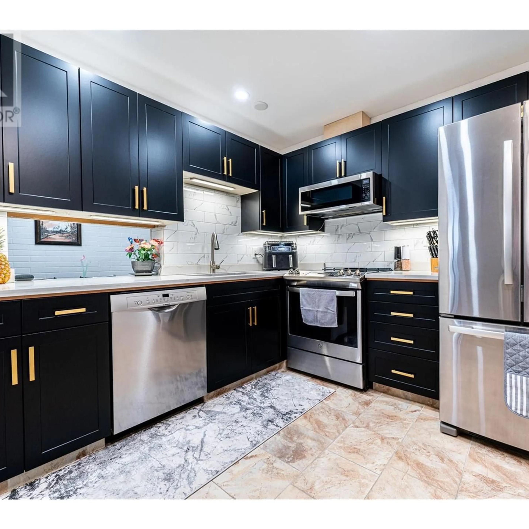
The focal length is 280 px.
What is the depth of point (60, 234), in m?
2.102
